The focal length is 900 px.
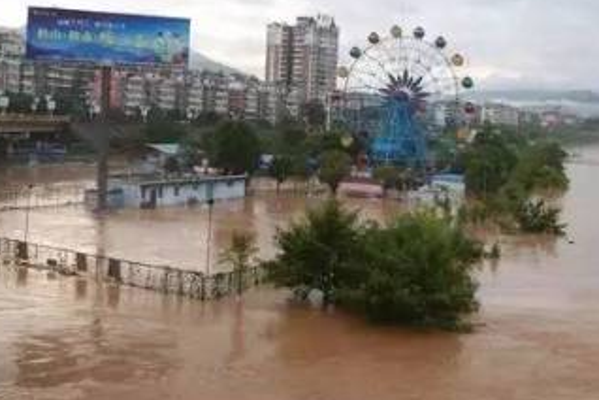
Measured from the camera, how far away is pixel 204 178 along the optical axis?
153 feet

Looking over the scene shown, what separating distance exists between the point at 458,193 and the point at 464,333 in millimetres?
31045

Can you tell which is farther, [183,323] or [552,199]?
[552,199]

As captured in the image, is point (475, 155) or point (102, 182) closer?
point (102, 182)

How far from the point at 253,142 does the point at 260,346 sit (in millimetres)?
36991

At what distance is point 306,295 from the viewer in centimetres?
2166

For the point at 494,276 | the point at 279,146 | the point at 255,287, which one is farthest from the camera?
the point at 279,146

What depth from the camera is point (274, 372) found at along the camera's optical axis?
16.3 m

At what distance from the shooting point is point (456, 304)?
19.5 meters

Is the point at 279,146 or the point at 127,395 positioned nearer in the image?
the point at 127,395

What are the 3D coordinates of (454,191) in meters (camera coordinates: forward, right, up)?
(49.74, 8.64, 0.47)

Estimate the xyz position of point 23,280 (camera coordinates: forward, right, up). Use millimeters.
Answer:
(23715, -6991, -2014)

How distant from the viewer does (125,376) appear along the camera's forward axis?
1584 centimetres

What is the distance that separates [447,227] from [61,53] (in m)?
22.5

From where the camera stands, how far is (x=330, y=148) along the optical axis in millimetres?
59410

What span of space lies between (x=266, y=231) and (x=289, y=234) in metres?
15.1

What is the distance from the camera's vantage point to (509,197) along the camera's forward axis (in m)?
44.6

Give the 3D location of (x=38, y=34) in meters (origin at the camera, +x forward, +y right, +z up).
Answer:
(38.06, -10.80, 6.87)

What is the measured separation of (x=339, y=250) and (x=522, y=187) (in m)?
33.4

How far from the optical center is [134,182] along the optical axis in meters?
47.4

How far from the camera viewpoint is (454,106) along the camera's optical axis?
2303 inches

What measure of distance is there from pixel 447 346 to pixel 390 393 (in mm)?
3318

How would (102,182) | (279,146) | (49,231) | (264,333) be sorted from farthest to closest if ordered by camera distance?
(279,146) > (102,182) > (49,231) > (264,333)
